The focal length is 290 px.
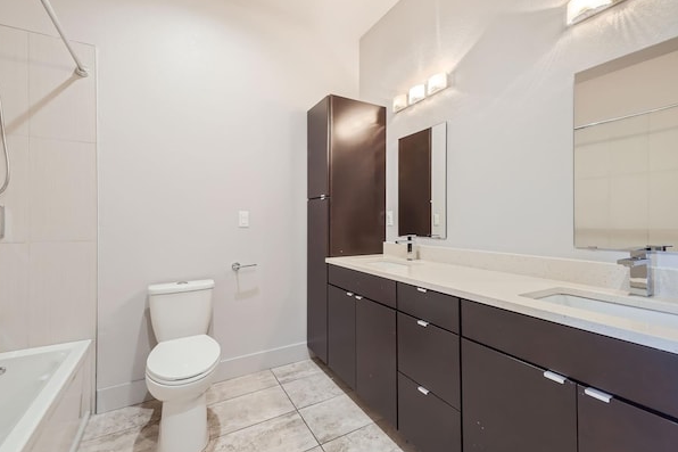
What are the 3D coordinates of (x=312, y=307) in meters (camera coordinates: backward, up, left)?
(-2.40, -0.68, 0.22)

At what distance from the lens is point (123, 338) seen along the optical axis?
1.81m

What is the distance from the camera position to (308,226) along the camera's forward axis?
2.46 metres

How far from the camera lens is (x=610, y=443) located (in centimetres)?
76

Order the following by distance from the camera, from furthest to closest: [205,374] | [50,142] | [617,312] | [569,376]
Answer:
[50,142]
[205,374]
[617,312]
[569,376]

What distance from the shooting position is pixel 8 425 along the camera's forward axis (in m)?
1.31

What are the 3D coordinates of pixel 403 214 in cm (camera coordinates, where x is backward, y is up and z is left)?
(-228, 8, -50)

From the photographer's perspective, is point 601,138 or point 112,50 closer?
point 601,138

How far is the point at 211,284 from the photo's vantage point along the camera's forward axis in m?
1.92

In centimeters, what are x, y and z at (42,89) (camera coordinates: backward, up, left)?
(-162, 76, 167)

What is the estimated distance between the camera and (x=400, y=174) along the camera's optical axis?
2311mm

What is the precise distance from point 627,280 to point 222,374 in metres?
2.37

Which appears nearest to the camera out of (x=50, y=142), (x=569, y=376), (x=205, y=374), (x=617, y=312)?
(x=569, y=376)

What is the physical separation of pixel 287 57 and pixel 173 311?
82.8 inches

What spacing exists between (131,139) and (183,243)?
2.39 feet

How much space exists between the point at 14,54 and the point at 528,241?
2889 mm

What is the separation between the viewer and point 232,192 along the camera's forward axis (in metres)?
2.16

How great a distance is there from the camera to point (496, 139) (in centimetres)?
164

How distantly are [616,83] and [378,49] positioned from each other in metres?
1.83

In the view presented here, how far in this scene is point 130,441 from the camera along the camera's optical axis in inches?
59.3

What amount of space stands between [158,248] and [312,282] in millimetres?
1139

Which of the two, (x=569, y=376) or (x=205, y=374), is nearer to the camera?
(x=569, y=376)
